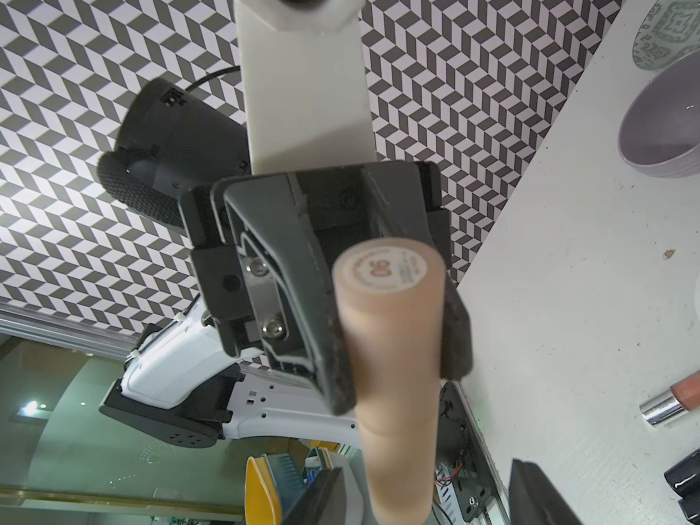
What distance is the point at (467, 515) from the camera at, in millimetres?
411 millimetres
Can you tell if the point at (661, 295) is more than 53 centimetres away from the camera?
no
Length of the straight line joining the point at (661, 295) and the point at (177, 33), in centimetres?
64 centimetres
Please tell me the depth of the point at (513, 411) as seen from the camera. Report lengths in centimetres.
41 centimetres
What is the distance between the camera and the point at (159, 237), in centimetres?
62 centimetres
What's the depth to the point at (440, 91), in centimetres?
57 centimetres
